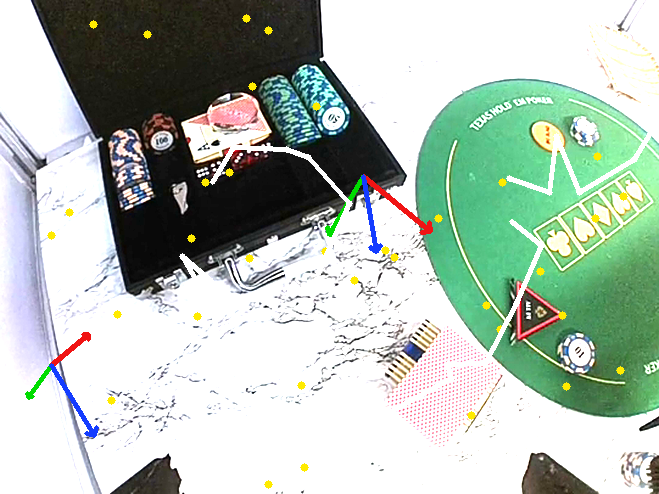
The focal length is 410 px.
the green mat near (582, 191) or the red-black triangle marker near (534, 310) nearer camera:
the red-black triangle marker
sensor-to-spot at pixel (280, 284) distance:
39.1 cm
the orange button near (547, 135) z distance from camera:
48.6 cm
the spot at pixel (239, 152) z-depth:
43.5 cm
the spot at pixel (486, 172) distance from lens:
45.4 cm
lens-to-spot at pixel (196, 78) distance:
43.2 cm
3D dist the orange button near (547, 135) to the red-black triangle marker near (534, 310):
26.0 cm
